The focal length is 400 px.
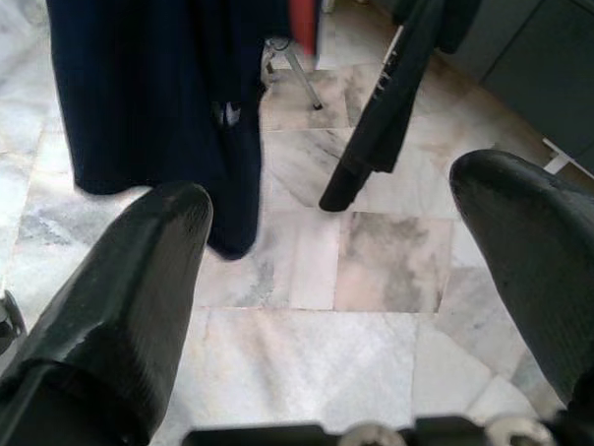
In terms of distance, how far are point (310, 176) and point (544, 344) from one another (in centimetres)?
114.7

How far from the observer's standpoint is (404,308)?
3.348 ft

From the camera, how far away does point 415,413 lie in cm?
88.2

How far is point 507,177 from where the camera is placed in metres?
0.081

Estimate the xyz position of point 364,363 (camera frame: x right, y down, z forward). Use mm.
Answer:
(158, 328, 923)

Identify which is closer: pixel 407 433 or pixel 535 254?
pixel 407 433

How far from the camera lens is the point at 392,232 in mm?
1147

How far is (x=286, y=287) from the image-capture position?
3.251ft

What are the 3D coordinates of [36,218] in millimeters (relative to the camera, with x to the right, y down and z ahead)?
(-629, -12, 972)

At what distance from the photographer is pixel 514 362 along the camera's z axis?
3.260ft

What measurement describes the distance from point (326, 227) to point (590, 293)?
3.461 feet

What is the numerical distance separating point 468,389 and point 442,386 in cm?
6.8

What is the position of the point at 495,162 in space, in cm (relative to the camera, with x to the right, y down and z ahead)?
(4.4, -1.3, 8.7)

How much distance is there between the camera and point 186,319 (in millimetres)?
85

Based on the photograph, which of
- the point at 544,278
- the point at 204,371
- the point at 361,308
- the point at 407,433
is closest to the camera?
the point at 407,433

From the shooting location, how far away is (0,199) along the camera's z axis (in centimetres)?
98.3

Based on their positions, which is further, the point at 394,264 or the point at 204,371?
the point at 394,264

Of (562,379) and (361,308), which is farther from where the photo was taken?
(361,308)

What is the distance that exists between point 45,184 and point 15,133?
0.205 m

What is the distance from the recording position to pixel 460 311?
104.5 centimetres

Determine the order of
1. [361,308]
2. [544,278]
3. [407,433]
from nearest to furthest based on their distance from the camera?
[407,433]
[544,278]
[361,308]

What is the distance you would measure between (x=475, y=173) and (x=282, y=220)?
3.323 feet

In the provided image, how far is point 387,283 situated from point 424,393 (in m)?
0.279
